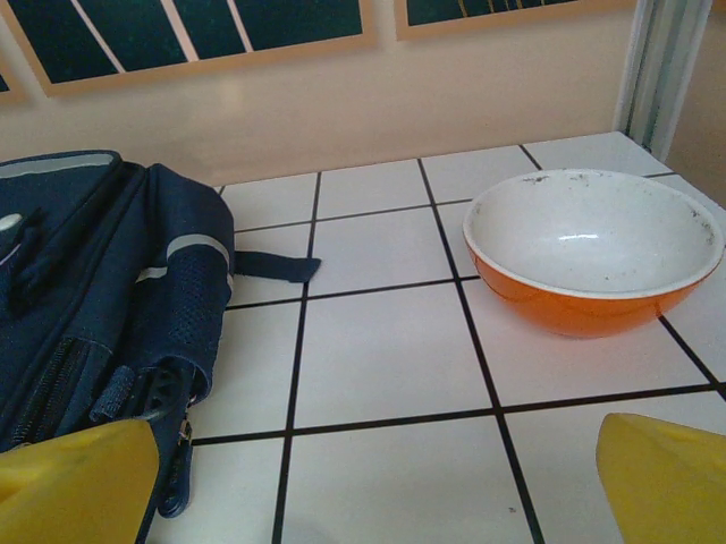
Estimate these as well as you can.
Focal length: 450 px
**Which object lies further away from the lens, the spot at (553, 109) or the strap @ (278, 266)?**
The spot at (553, 109) is farther.

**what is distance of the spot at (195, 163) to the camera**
Around 18.9 inches.

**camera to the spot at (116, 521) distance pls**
It's about 3.2 inches away.

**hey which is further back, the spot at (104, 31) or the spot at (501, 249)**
That's the spot at (104, 31).

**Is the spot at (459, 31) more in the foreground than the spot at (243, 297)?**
No

